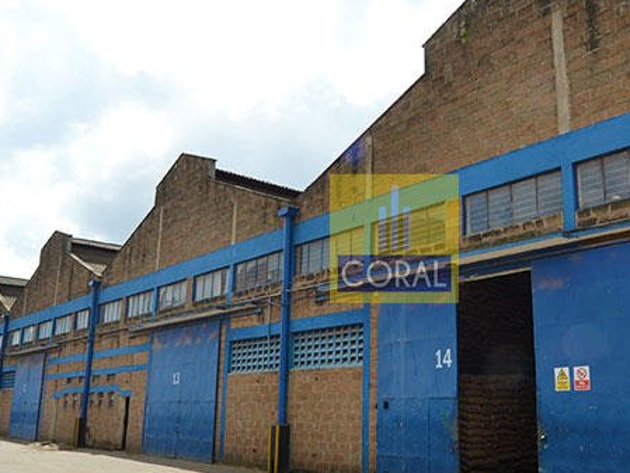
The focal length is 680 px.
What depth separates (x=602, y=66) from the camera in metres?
12.4

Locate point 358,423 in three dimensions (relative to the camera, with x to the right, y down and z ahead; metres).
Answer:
(1.12, 4.56, 16.62)

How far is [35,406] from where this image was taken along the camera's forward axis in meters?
36.4

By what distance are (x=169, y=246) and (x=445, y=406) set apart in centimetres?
1511

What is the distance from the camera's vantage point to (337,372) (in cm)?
1751

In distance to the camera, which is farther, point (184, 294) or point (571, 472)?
point (184, 294)

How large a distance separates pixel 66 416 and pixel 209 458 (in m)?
13.6

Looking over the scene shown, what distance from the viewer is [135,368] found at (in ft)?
90.2

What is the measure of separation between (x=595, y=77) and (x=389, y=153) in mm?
6049

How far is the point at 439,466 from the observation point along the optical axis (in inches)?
568

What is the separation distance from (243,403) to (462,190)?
32.1 ft

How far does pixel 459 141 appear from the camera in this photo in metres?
15.5

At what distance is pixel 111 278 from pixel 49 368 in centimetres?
783

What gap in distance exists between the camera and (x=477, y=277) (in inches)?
568

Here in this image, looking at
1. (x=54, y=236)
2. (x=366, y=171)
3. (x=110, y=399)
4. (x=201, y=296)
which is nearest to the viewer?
(x=366, y=171)

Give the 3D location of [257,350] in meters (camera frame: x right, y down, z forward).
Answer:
(-1.63, 3.40, 20.71)

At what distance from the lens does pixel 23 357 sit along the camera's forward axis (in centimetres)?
3963

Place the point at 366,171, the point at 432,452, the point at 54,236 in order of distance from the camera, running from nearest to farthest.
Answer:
1. the point at 432,452
2. the point at 366,171
3. the point at 54,236

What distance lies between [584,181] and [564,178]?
1.30 feet

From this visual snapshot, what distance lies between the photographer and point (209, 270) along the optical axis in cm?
2388

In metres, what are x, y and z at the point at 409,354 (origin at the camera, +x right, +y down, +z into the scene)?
(2.22, 2.72, 15.58)

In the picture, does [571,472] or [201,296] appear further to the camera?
[201,296]
